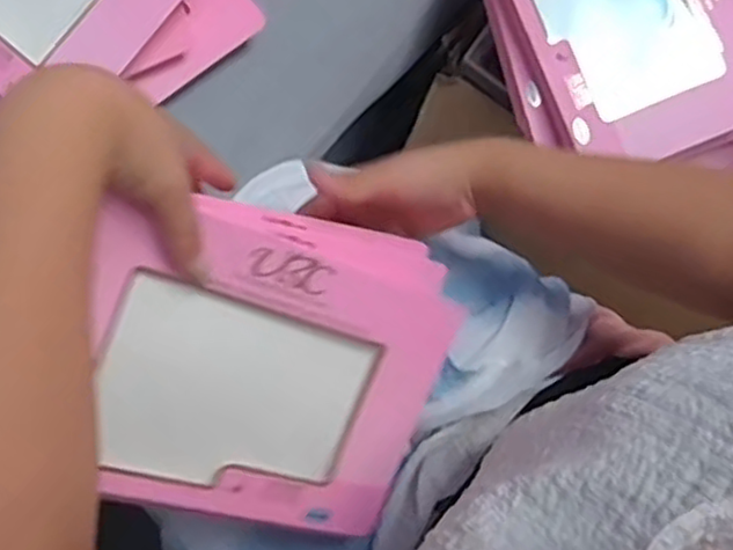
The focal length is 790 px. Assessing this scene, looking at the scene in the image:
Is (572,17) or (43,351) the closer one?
(43,351)

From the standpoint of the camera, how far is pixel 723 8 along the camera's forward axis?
59.4 centimetres

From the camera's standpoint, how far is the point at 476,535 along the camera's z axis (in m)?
0.309

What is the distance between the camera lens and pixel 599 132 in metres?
0.594

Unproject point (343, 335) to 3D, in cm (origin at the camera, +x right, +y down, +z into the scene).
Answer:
(-1.4, 3.5, 45.8)

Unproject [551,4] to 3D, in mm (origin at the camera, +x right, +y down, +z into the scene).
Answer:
(146, -214, 629)

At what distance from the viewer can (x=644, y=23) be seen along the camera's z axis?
63.3 centimetres

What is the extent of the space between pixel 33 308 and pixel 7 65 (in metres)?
0.263

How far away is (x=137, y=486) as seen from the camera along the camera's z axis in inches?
16.43

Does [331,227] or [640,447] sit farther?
[331,227]

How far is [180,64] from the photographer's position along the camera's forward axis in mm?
543

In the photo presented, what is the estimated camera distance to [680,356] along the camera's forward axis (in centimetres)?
32.8

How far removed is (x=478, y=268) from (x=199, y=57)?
0.253 metres

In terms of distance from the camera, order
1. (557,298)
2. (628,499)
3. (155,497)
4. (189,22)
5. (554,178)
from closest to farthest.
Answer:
(628,499)
(155,497)
(554,178)
(189,22)
(557,298)

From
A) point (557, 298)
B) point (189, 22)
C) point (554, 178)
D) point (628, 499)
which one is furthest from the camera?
point (557, 298)

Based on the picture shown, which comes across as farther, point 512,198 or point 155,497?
point 512,198

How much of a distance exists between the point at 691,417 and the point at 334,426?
23.1 cm

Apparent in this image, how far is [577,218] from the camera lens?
0.475 meters

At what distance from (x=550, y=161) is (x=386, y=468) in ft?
0.740

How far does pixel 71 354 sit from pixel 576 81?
42.9 centimetres

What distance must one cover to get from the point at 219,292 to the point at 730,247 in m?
0.281

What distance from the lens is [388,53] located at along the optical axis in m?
0.692

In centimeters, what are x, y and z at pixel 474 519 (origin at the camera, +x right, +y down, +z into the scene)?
(4.3, 9.8, 31.7)
